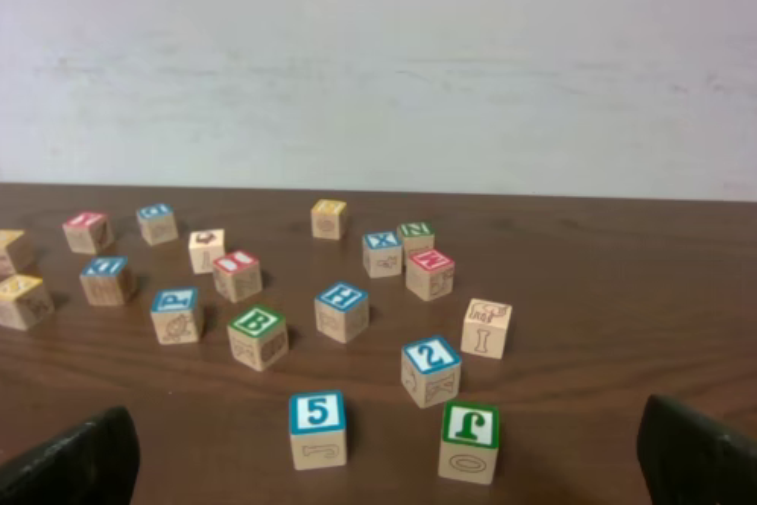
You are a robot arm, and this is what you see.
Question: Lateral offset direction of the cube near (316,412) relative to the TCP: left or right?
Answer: Left

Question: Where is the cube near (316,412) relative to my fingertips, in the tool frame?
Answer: 3.5 centimetres to the left / 11.7 centimetres down / 14.6 centimetres forward

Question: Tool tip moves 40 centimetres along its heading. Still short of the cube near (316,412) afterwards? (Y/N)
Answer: N

